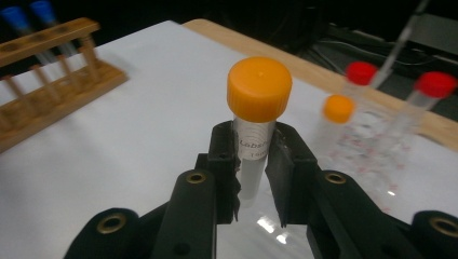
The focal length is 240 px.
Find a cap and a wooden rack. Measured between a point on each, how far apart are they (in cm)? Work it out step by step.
Cap: pixel (436, 83), depth ≈ 17.6 cm
Wooden rack: pixel (39, 107), depth ≈ 31.2 cm
Difference across the image ≈ 41.1 cm
Depth difference = 31.2 - 17.6 = 13.6 cm
Distance = √(difference across the image² + depth difference²) = √(41.1² + 13.6²) = 43.3 cm
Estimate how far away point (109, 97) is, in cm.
35.4
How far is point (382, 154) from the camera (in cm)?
20.2
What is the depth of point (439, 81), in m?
0.177
